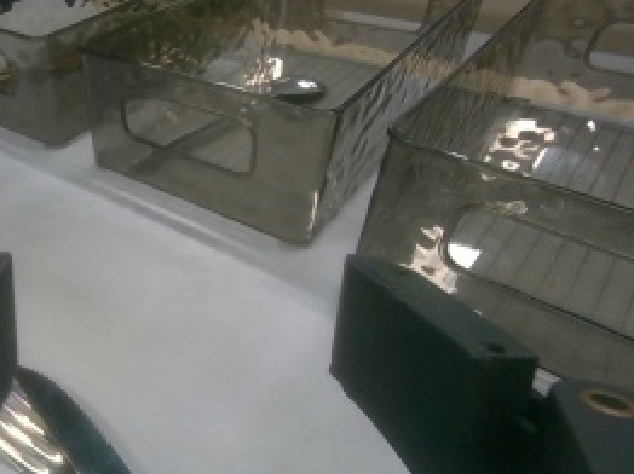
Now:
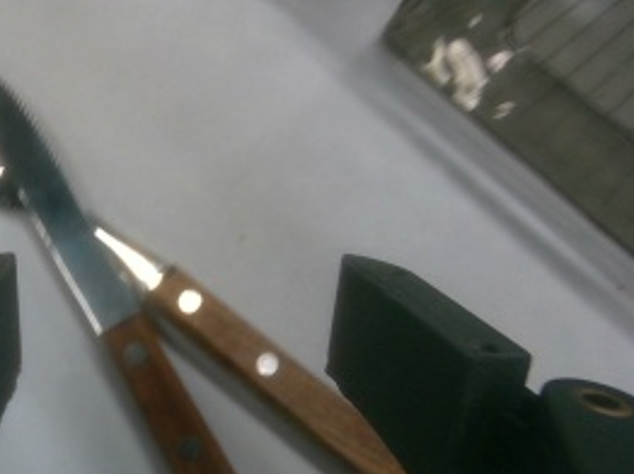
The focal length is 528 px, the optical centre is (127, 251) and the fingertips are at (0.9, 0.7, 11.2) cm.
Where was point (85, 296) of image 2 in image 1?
out of view
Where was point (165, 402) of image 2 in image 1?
out of view
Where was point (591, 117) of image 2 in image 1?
[550, 310]
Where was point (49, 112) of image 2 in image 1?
[91, 394]
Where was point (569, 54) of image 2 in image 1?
[505, 262]
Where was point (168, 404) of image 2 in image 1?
out of view
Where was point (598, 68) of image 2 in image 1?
[534, 270]
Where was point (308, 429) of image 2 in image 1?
out of view
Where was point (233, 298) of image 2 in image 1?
out of view
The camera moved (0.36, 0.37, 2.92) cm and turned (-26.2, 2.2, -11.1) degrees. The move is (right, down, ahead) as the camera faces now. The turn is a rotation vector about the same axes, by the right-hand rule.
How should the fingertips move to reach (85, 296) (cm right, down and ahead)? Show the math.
In image 1: out of view, so can't triangulate
Depth by eye ≈ 15.2 cm
Right of the camera = (x - centre x) · depth / focal length = (85 - 127) · 15.2 / 528 = -1.2 cm
Down from the camera = (y - centre y) · depth / focal length = (296 - 251) · 15.2 / 528 = 1.3 cm
Offset = (right, down, depth) - fingertips = (-1.2, 1.3, 15.2) - (0.9, 0.7, 11.2) = (-2.1, 0.6, 4.0) cm
Between the fingers? no
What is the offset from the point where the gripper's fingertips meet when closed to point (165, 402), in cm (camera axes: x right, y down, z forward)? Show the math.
In image 1: out of view, so can't triangulate
Depth by eye ≈ 14.0 cm
Right of the camera = (x - centre x) · depth / focal length = (165 - 127) · 14.0 / 528 = 1.0 cm
Down from the camera = (y - centre y) · depth / focal length = (402 - 251) · 14.0 / 528 = 4.0 cm
Offset = (right, down, depth) - fingertips = (1.0, 4.0, 14.0) - (0.9, 0.7, 11.2) = (0.1, 3.3, 2.8) cm
Between the fingers? no
